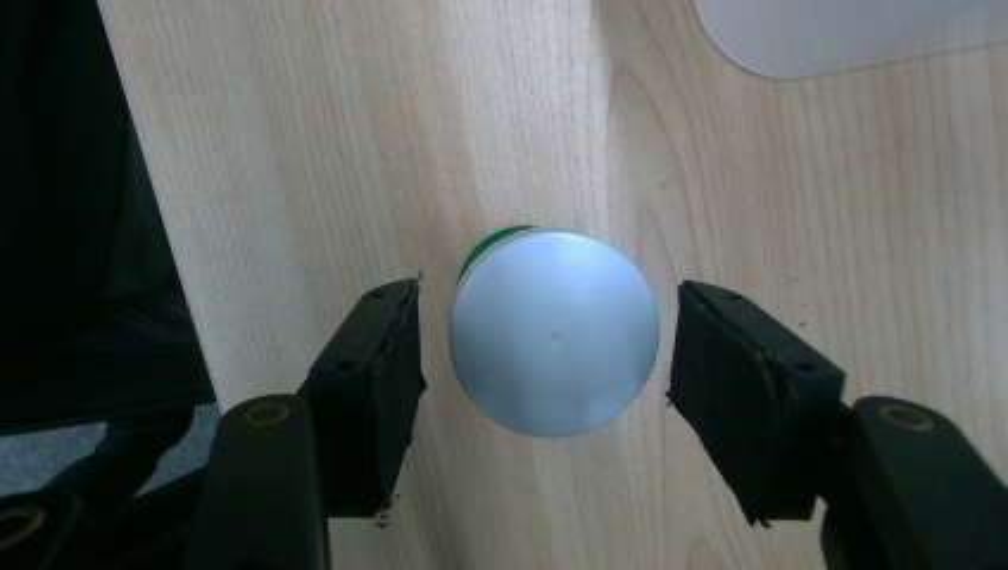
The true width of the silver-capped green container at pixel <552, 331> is 4 centimetres.
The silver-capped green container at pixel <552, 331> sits 9 centimetres from the camera.
